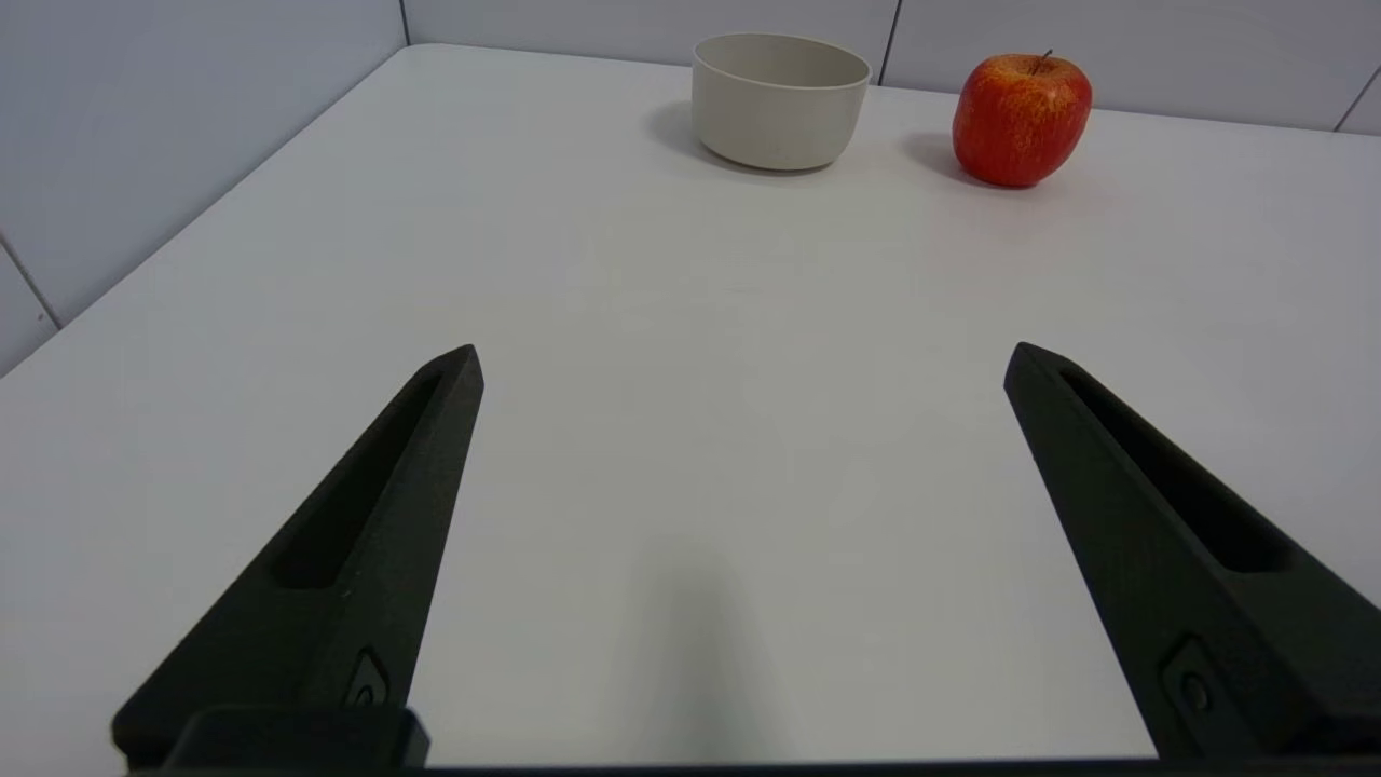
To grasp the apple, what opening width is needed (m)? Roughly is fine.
about 0.08 m
